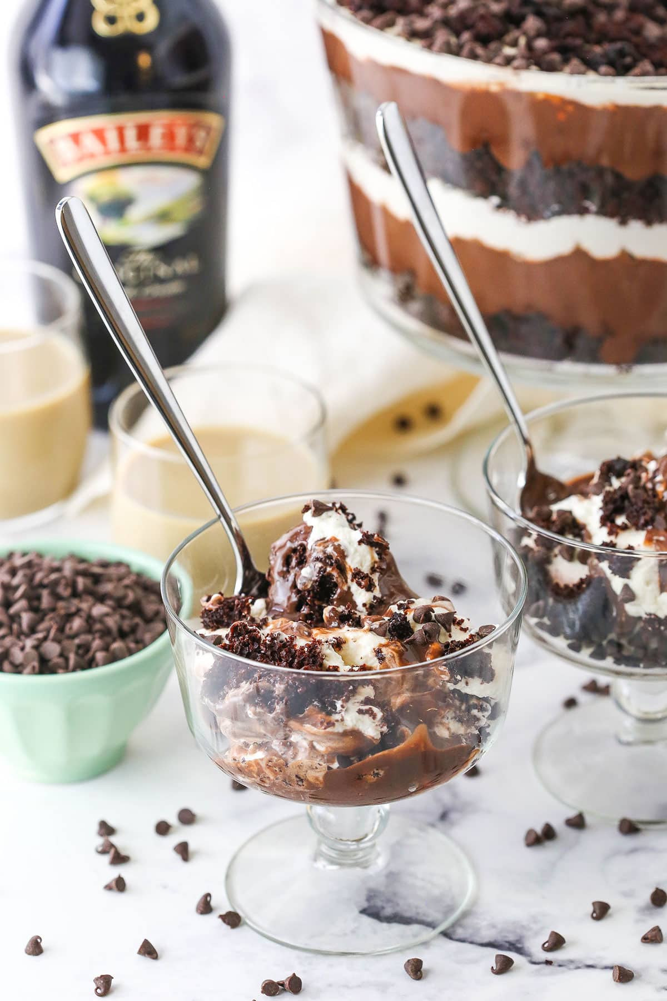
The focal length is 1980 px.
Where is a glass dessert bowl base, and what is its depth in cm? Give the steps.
Pixel: (350, 881)
Edges: (228, 881), (474, 883)
Size in pixels = √((474 - 228)² + (883 - 881)²) = 246 px
True size ≈ 7.3 cm
Distance from the camera = focal length × true size / size in pixels = 1980 × 7.3 / 246 = 58.8 cm
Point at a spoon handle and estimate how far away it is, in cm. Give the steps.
Pixel: (137, 350)
Edges: (62, 200), (248, 558)
Size in pixels = √((248 - 62)² + (558 - 200)²) = 403 px
True size ≈ 11.6 cm
Distance from the camera = focal length × true size / size in pixels = 1980 × 11.6 / 403 = 57.0 cm
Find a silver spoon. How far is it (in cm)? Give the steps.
Pixel: (457, 290)
Edges: (382, 104), (547, 500)
Size in pixels = √((547 - 382)² + (500 - 104)²) = 429 px
True size ≈ 13.3 cm
Distance from the camera = focal length × true size / size in pixels = 1980 × 13.3 / 429 = 61.4 cm
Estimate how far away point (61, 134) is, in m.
0.761
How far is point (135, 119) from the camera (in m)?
0.763
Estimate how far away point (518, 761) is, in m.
0.644
